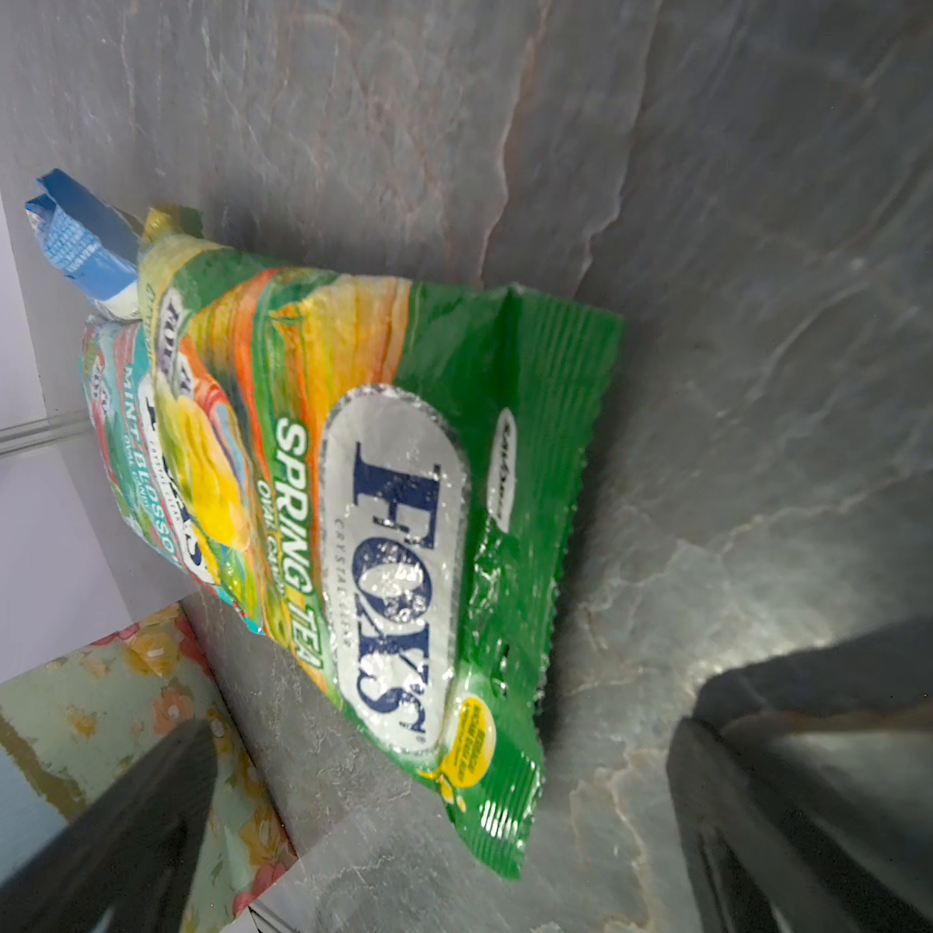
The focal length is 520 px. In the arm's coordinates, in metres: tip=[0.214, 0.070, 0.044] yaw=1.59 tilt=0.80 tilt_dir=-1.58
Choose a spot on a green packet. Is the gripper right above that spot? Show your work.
Green packet: pixel (378, 416)
Spot straight below the gripper: (518, 678)
Offset right in the picture ~ -0.031 m
Offset up in the picture ~ 0.049 m
Picture right, in the arm's axes = (cos(yaw), sin(yaw)) = (cos(1.59), sin(1.59)) = (-0.019, 1.000)
Picture up, in the arm's axes = (-sin(yaw), cos(yaw)) = (-1.000, -0.019)
Move = offset right * picture right + offset up * picture up = -0.031 * (-0.019, 1.000) + 0.049 * (-1.000, -0.019) = (-0.048, -0.032) m
New position = tip + move = (0.214, 0.070) + (-0.048, -0.032) = (0.166, 0.038) m
Length of the move = sqrt((-0.048)**2 + (-0.032)**2) = 0.058 m
Lined up (within 0.02 m)? 0.058 >= 0.02, so no
